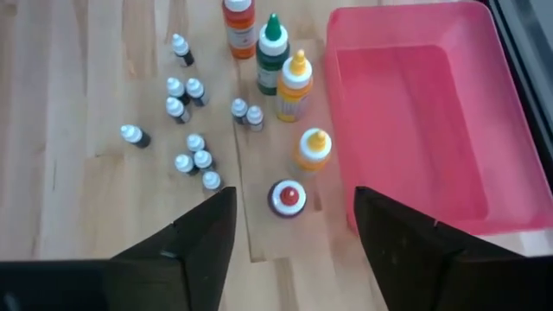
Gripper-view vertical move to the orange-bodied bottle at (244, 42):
Up.
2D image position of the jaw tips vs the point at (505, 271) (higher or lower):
Higher.
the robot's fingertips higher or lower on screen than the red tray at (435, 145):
Lower.
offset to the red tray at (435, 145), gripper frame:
18 cm right, 5 cm down, 23 cm forward.
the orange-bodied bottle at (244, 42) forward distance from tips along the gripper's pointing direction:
26 cm.
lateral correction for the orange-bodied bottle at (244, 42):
Left.
